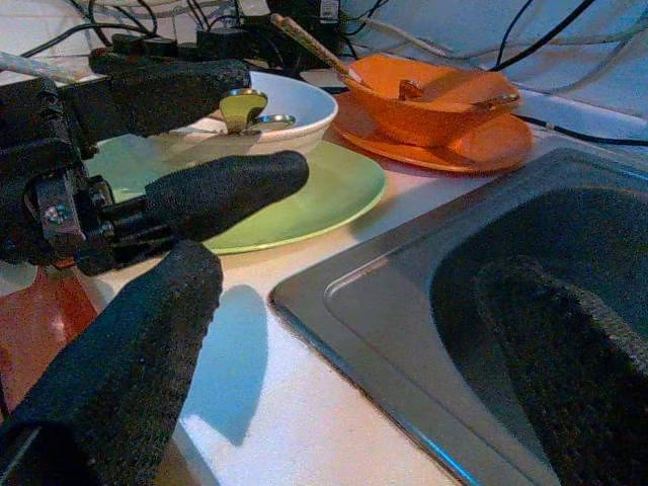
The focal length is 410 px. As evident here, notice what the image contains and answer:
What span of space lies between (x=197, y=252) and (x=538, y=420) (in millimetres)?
80

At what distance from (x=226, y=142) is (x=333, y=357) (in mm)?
120

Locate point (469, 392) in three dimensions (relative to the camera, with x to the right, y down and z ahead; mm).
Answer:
(63, 66, 175)

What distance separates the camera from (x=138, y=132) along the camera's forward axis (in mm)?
171

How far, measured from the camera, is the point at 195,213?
129mm

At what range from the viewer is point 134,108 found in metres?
0.17

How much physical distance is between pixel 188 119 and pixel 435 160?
255mm

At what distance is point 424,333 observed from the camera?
0.20 m

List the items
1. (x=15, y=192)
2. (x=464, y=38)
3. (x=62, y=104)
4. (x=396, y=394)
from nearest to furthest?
(x=15, y=192), (x=62, y=104), (x=396, y=394), (x=464, y=38)

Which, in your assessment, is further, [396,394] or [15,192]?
[396,394]

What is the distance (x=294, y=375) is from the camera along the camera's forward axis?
17.8cm

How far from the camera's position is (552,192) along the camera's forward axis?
1.193 feet

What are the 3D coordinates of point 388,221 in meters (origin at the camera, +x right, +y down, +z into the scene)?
(0.047, -0.014, 0.290)

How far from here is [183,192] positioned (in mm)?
126

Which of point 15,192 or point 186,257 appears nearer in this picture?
point 186,257

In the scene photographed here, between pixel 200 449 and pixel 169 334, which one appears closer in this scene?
pixel 169 334

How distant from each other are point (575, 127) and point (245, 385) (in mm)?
480

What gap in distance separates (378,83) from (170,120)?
1.088 ft

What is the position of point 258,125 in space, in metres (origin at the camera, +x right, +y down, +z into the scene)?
(-0.033, -0.059, 0.207)

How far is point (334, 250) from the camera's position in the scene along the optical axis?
0.26 metres

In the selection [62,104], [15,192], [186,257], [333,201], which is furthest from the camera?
[333,201]

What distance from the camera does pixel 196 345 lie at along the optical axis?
0.09 m

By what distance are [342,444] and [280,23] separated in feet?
0.86
